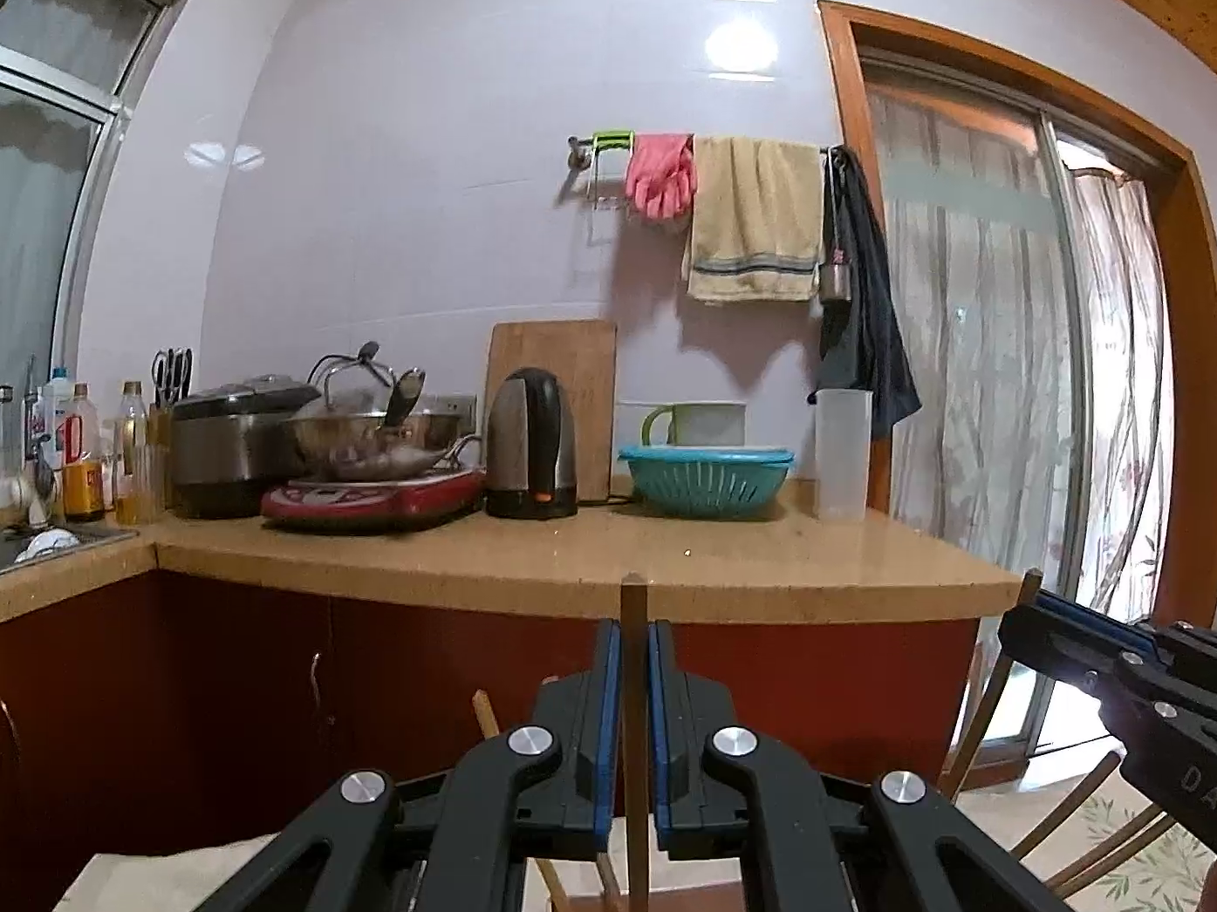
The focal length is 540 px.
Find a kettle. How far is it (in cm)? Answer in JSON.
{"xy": [530, 435], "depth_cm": 78.3}
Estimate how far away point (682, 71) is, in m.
0.937
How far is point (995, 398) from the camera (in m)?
1.183
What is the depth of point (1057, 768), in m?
1.118
